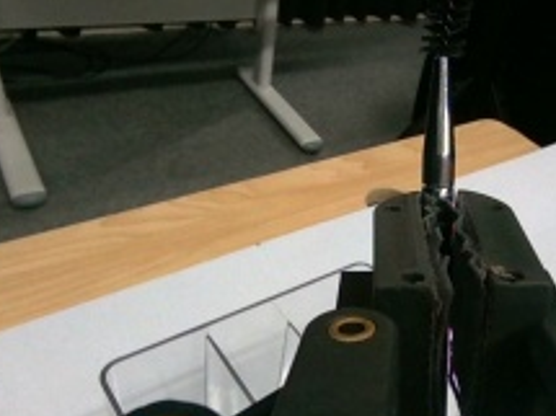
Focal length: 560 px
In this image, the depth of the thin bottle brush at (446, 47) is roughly 5in.
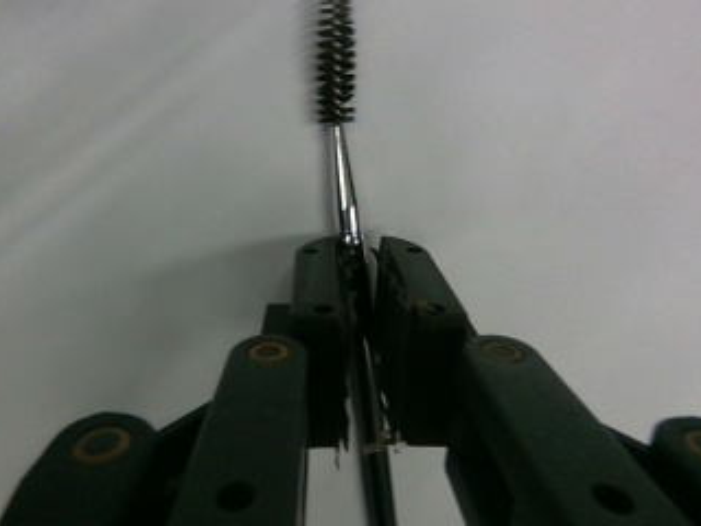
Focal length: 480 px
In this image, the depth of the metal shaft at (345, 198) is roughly 4in.
